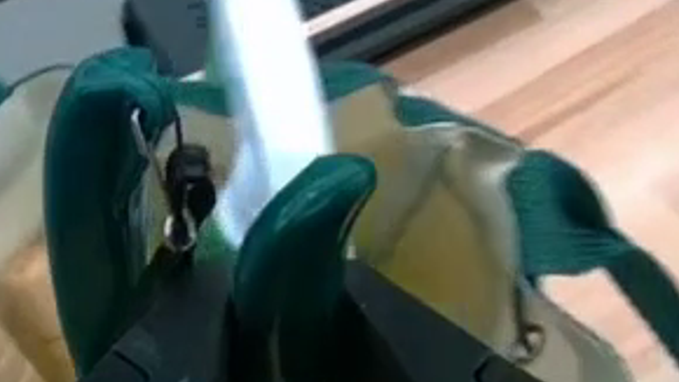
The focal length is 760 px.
How far is the spot at pixel [3, 158] from me, looking through this camera?
(A) 4 centimeters (B) 8 centimeters (C) 17 centimeters
C
distance from camera to the spot at pixel [422, 17]?
(A) 10 centimeters (B) 15 centimeters (C) 23 centimeters (D) 36 centimeters
D
The spot at pixel [422, 17] is how far from the spot at pixel [158, 198]?
(A) 3 centimeters (B) 13 centimeters (C) 28 centimeters (D) 6 centimeters
C
Which lies at the greater depth: the spot at pixel [158, 198] or the spot at pixel [574, 73]?
(A) the spot at pixel [574, 73] (B) the spot at pixel [158, 198]
A
Which object, the spot at pixel [659, 181] or the spot at pixel [76, 228], has more distance to the camera?
(A) the spot at pixel [659, 181] (B) the spot at pixel [76, 228]
A
